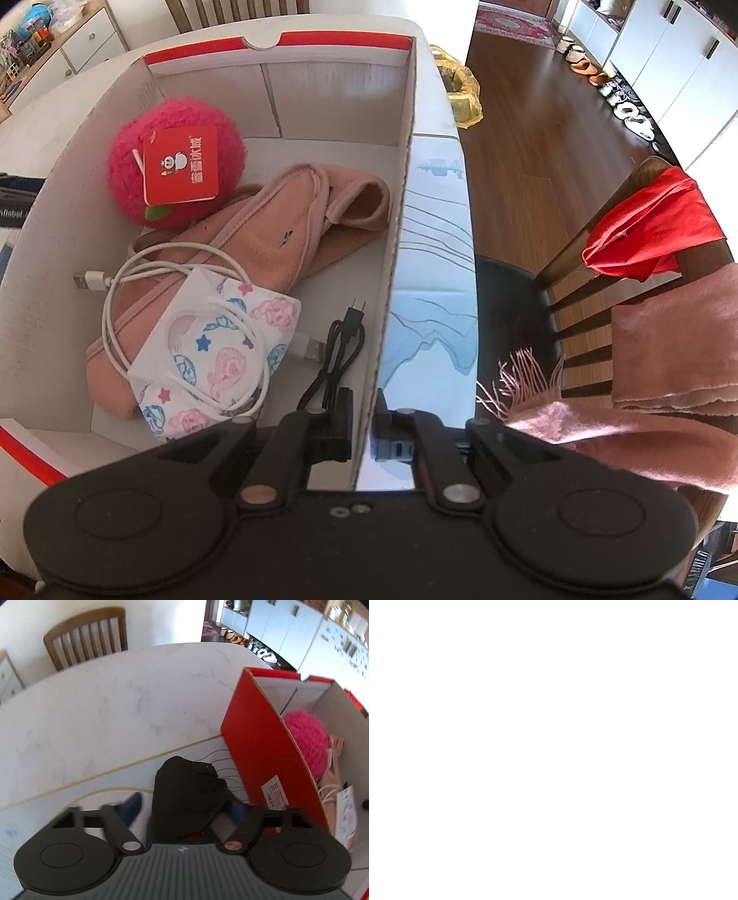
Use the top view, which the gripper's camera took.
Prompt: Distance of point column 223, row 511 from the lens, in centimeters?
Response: 5.0 cm

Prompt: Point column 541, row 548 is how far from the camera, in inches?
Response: 1.6 in

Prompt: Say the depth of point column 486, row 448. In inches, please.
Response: 2.9 in

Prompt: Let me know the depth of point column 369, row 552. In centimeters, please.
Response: 4.4 cm

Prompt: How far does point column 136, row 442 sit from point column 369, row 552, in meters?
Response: 0.244 m

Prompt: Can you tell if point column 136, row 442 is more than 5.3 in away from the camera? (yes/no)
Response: yes

